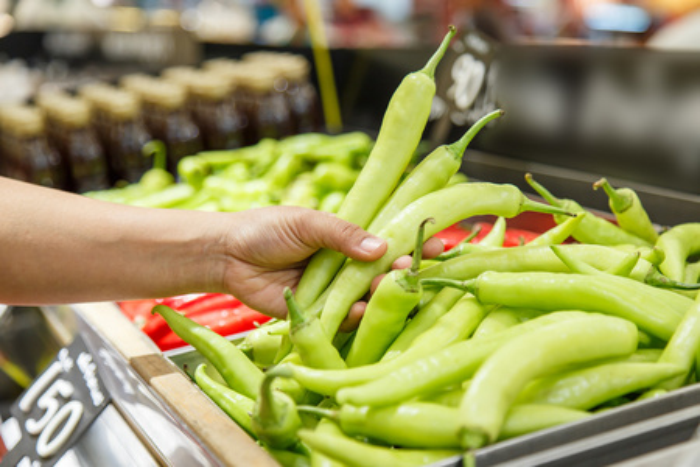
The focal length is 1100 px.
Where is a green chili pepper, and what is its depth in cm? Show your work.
Pixel: (378, 167)
Endpoints: (304, 304), (453, 30)
Apparent span = √((453 - 304)² + (304 - 30)²) = 312 px
Real span ≈ 22.7 cm
Distance from the camera = focal length × real span / apparent span = 1100 × 22.7 / 312 = 80.0 cm
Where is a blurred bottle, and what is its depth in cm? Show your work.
Pixel: (120, 131)
Endpoints: (106, 86), (136, 181)
Apparent span = √((136 - 106)² + (181 - 86)²) = 100 px
Real span ≈ 12.5 cm
Distance from the camera = focal length × real span / apparent span = 1100 × 12.5 / 100 = 137.5 cm
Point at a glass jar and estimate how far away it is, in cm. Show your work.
Pixel: (77, 142)
Endpoints: (58, 97), (97, 189)
Apparent span = √((97 - 58)² + (189 - 97)²) = 100 px
Real span ≈ 12.3 cm
Distance from the camera = focal length × real span / apparent span = 1100 × 12.3 / 100 = 135.3 cm
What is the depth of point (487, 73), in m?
1.116
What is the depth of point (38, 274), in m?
0.837
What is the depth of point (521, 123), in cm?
115.9
